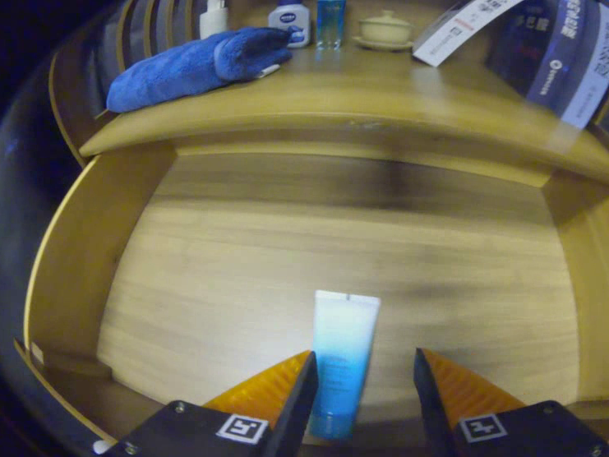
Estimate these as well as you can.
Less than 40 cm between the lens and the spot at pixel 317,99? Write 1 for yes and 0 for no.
1
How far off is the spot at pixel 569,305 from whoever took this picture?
15.4 cm
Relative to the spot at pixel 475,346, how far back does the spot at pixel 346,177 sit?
12.3 cm
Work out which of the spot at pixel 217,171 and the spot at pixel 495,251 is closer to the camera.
The spot at pixel 495,251
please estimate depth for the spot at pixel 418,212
23.9 cm
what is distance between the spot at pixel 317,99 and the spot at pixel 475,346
23.9 cm
